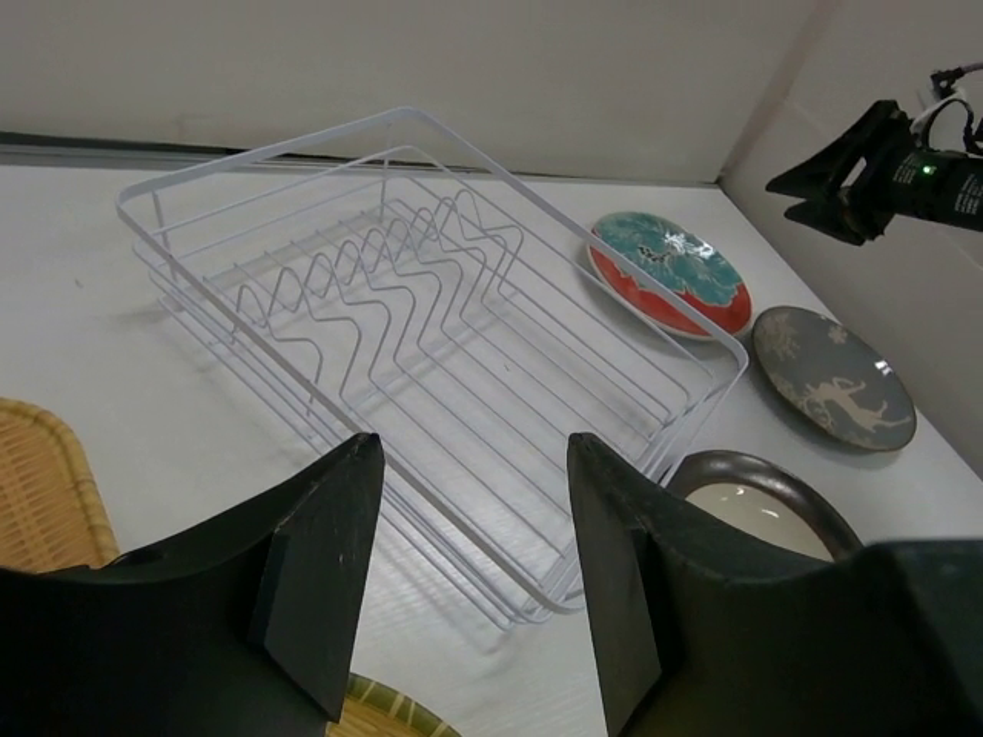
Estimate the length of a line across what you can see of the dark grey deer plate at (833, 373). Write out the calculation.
Actual size ≈ 21.4 cm
Edge pixels: (758, 315), (909, 442)
Size in pixels = √((909 - 758)² + (442 - 315)²) = 197 px
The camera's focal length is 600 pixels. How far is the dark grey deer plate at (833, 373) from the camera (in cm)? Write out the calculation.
Distance from the camera = focal length · actual size / size in pixels = 600 · 21.4 / 197 = 65.2 cm
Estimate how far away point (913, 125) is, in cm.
53.2
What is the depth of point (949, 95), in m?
0.54
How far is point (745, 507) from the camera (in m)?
0.53
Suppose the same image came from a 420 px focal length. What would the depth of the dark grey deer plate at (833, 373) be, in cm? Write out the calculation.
Distance from the camera = focal length · actual size / size in pixels = 420 · 21.4 / 197 = 45.6 cm
